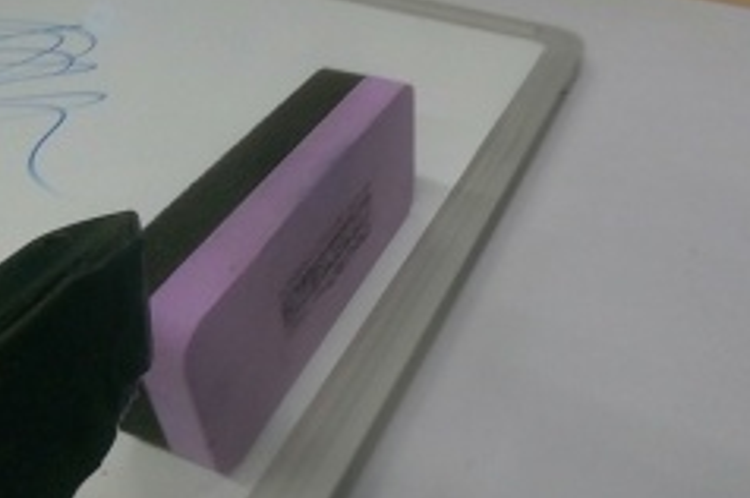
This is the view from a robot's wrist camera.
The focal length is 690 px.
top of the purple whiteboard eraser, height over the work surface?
about 5.4 cm
